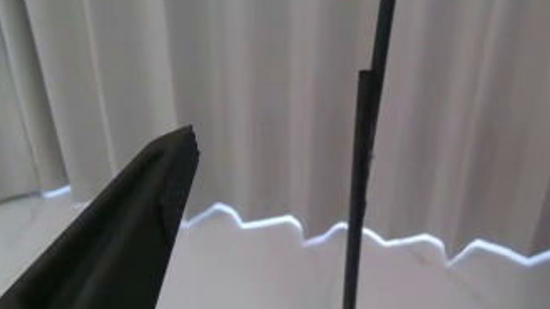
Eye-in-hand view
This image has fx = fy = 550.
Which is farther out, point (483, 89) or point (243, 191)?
point (243, 191)
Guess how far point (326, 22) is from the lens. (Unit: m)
approx. 1.36 m
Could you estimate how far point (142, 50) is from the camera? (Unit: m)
approx. 1.51 m
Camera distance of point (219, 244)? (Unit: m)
approx. 1.63 m
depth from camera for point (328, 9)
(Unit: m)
approx. 1.34 m
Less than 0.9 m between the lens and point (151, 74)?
no
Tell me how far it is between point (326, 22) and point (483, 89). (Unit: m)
approx. 0.43 m
